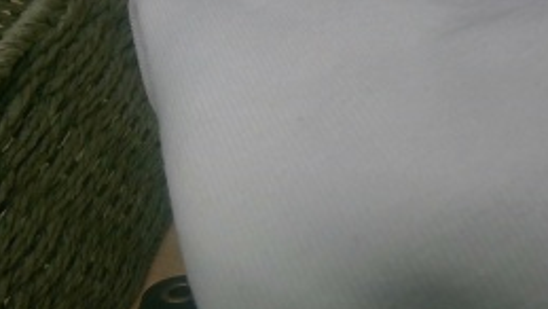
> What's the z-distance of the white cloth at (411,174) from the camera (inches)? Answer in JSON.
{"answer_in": 2.0}
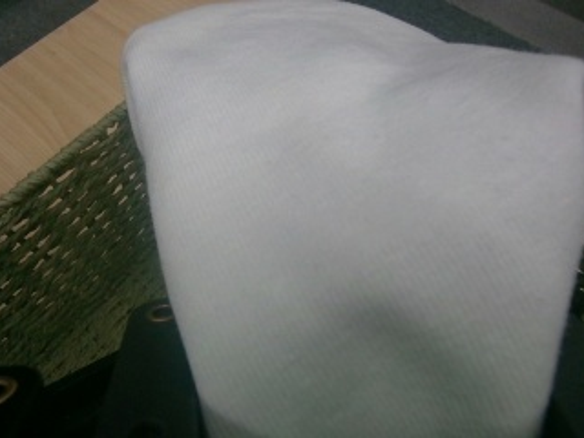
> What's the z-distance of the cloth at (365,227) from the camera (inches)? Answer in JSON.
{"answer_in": 2.1}
